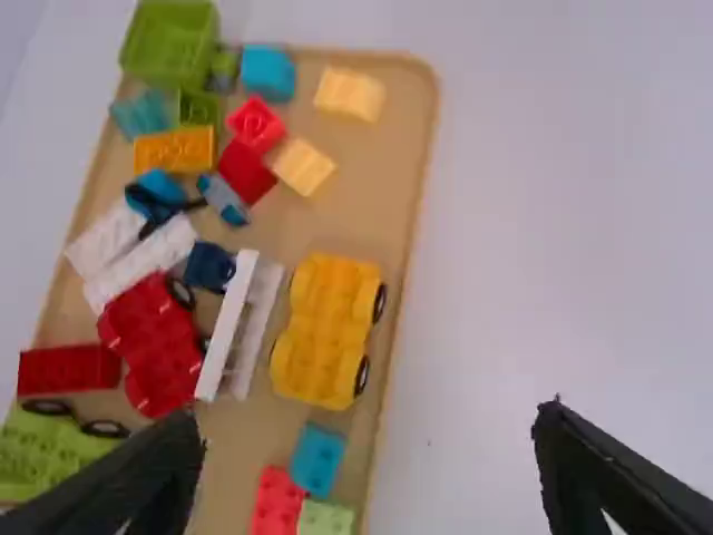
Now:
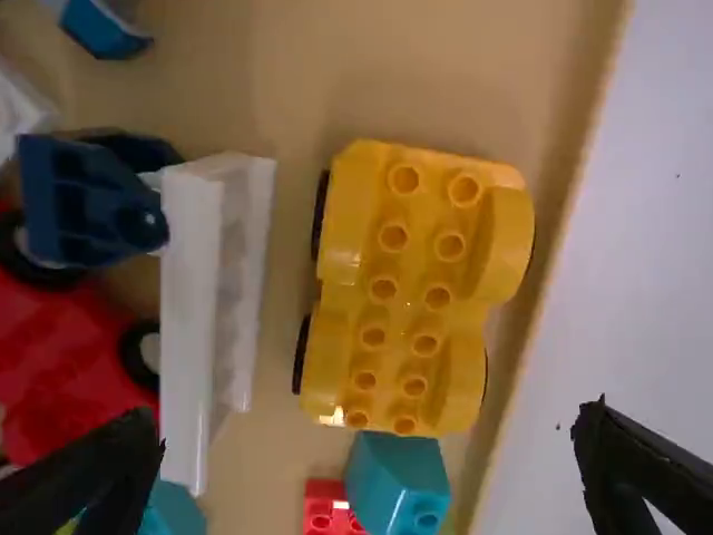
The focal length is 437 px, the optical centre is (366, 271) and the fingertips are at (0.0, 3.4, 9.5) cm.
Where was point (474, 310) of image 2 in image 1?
[355, 330]
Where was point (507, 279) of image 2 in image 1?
[365, 310]
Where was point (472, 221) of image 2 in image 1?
[355, 285]
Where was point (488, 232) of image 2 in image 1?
[359, 288]
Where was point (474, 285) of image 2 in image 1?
[352, 314]
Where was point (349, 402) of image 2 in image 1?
[295, 377]
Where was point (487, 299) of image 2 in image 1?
[360, 324]
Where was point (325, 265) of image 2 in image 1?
[292, 299]
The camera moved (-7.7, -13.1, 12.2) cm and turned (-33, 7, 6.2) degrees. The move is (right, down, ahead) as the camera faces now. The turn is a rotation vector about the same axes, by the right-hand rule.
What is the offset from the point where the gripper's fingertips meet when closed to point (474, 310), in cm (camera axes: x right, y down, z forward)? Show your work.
In image 1: (355, 330)
Lens distortion: small
With the camera's turn undone = (355, 330) rotated by (33, -7, -6.2) degrees = (288, 68)
Shift in y = 68 − 310 = -242 px
Pixels from centre = 68 − 271 = -203 px
Depth = (focal length × move down − pixels from centre × move ahead) / shift = (437 × (-13.1) − (-203) × 12.2) / (-242) = (-5724.7 − (-2476.6)) / (-242) = -3248.1 / (-242) = 13.4 cm
Right of the camera = (x − centre x) × depth / focal length = (474 − 366) × 13.4 / 437 = 3.3 cm
Down from the camera = (y − centre y) × depth / focal length = (310 − 271) × 13.4 / 437 = 1.2 cm
From the fingertips = (right, down, depth) − fingertips = (3.3, 1.2, 13.4) − (0.0, 3.4, 9.5) = (3.3, -2.2, 3.9) cm
Between the fingers? no
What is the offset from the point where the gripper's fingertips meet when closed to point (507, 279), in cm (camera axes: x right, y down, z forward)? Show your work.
In image 1: (365, 310)
Lens distortion: small
With the camera's turn undone = (365, 310) rotated by (33, -7, -6.2) degrees = (296, 42)
Shift in y = 42 − 279 = -237 px
Pixels from centre = 42 − 271 = -229 px
Depth = (focal length × move down − pixels from centre × move ahead) / shift = (437 × (-13.1) − (-229) × 12.2) / (-237) = (-5724.7 − (-2793.8)) / (-237) = -2930.9 / (-237) = 12.4 cm
Right of the camera = (x − centre x) × depth / focal length = (507 − 366) × 12.4 / 437 = 4.0 cm
Down from the camera = (y − centre y) × depth / focal length = (279 − 271) × 12.4 / 437 = 0.2 cm
From the fingertips = (right, down, depth) − fingertips = (4.0, 0.2, 12.4) − (0.0, 3.4, 9.5) = (4.0, -3.2, 2.9) cm
Between the fingers? no
